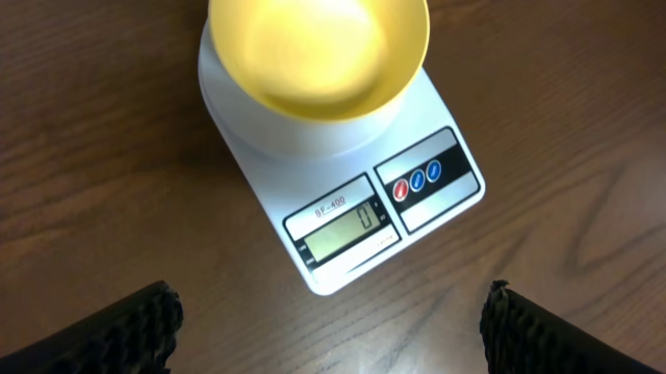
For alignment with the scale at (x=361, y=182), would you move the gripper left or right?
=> Right
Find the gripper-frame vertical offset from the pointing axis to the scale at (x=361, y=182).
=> Down: 1.1 in
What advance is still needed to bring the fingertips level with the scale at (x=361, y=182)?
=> Approx. 5.6 in
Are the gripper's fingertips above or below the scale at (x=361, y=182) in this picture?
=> Below
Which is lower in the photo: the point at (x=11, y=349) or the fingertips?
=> The point at (x=11, y=349)
